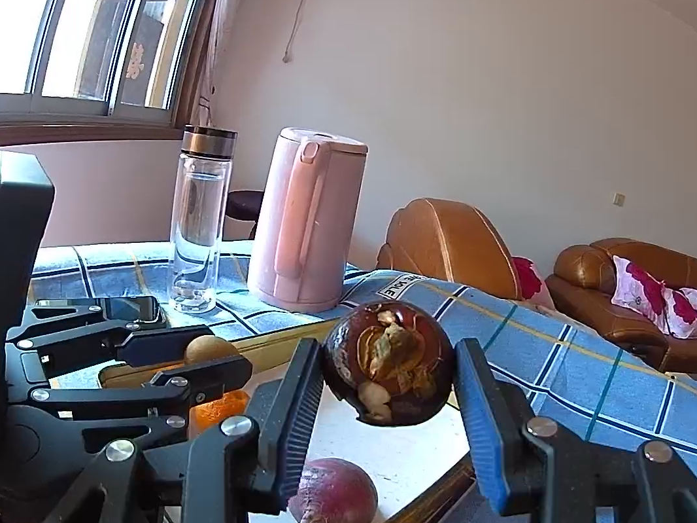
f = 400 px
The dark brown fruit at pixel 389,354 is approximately 38 mm in width.
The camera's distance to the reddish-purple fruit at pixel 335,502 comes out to 181 mm.
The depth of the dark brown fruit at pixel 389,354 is 107 mm.
